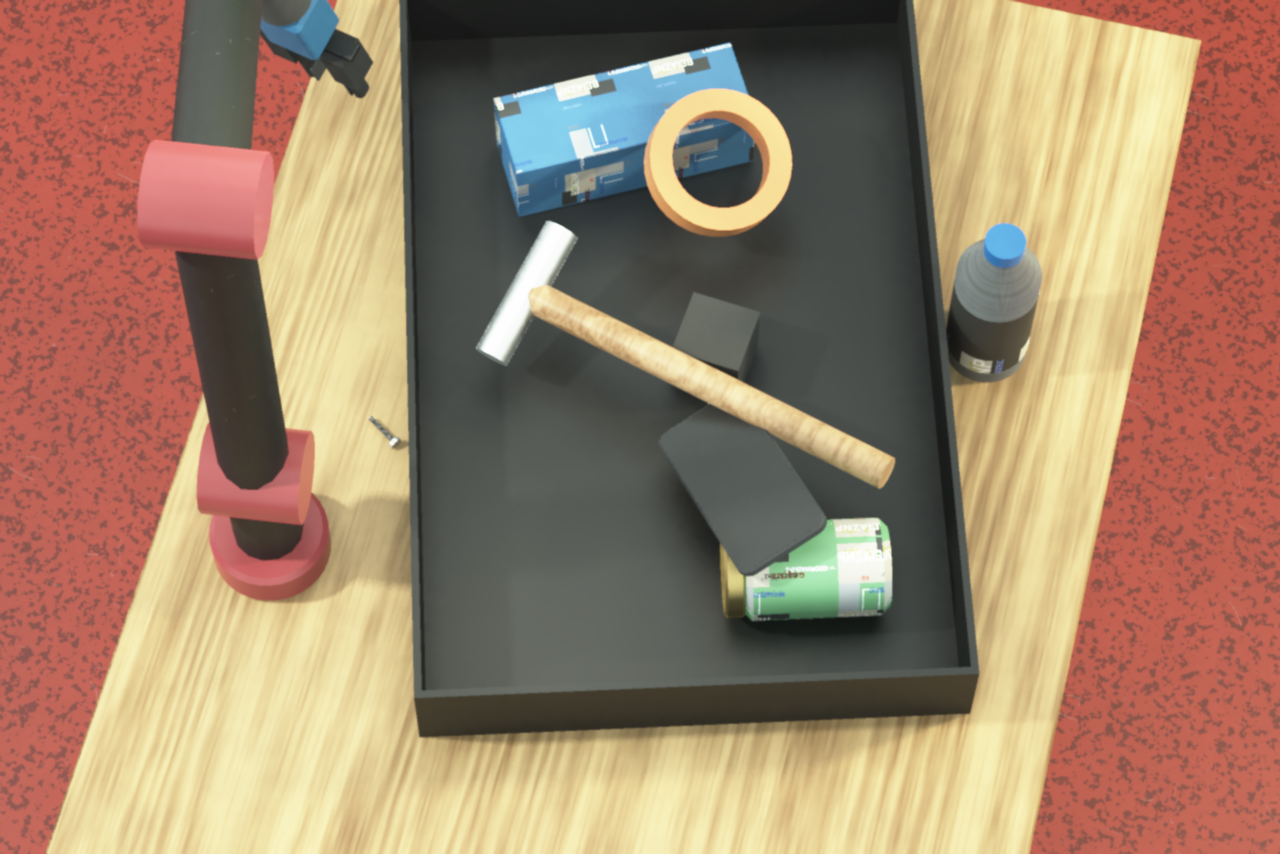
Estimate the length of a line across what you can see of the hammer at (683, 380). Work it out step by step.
True size ≈ 30.5 cm
Opposite edges: (511, 284), (863, 480)
Size in pixels = √((863 - 511)² + (480 - 284)²) = 403 px
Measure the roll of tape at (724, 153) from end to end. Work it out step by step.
True size ≈ 11.5 cm
Opposite edges: (672, 220), (763, 105)
Size in pixels = √((763 - 672)² + (220 - 105)²) = 147 px
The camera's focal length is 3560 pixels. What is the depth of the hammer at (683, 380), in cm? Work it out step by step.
Depth = focal length · true size / size in pixels = 3560 · 30.5 / 403 = 269.4 cm
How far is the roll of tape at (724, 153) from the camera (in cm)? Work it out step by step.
Depth = focal length · true size / size in pixels = 3560 · 11.5 / 147 = 278.5 cm
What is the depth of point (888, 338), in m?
2.717
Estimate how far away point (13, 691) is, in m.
3.519
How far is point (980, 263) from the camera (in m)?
2.592
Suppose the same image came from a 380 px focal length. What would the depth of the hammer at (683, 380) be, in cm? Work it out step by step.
Depth = focal length · true size / size in pixels = 380 · 30.5 / 403 = 28.8 cm
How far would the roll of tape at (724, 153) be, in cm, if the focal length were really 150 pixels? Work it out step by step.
Depth = focal length · true size / size in pixels = 150 · 11.5 / 147 = 11.7 cm
